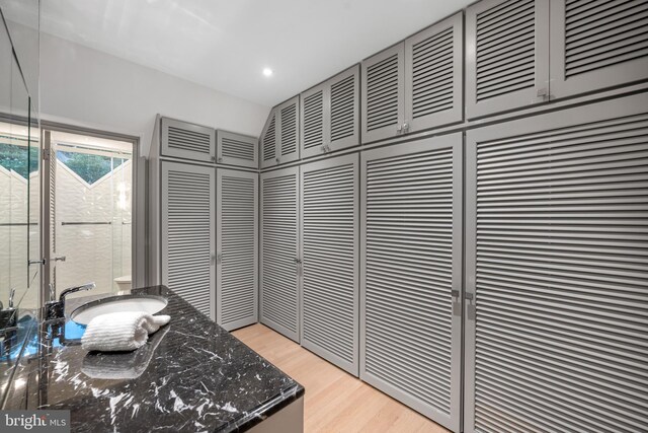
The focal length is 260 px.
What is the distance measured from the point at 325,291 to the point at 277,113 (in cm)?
192

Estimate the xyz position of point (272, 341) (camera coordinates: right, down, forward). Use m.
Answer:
(-0.52, 1.27, 2.67)

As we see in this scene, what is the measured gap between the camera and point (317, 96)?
2.39 meters

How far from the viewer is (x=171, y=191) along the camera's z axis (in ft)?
7.95

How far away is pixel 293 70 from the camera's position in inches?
86.5

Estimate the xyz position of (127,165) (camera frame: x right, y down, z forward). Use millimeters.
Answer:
(-1849, -475, 2467)

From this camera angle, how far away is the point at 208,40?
72.1 inches

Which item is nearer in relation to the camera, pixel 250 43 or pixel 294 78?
pixel 250 43

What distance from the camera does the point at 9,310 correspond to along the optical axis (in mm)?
742

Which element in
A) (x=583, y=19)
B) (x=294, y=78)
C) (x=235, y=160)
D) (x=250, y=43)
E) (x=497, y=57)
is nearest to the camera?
(x=583, y=19)

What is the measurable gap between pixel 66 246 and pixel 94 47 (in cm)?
159

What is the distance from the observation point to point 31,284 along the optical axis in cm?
118

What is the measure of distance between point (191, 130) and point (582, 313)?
3.06 meters

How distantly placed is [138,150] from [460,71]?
2685mm

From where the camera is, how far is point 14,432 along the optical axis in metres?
0.57

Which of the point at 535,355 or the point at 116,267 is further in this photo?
the point at 116,267

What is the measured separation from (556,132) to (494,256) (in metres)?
0.66

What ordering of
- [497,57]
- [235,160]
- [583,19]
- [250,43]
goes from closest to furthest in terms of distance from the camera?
[583,19] → [497,57] → [250,43] → [235,160]

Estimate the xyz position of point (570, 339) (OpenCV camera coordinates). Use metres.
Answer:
(1.13, 0.56, 1.20)

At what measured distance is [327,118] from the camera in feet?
7.50

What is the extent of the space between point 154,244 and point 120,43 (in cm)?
159

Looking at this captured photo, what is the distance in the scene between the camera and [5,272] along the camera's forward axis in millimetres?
741

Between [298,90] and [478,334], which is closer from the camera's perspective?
[478,334]
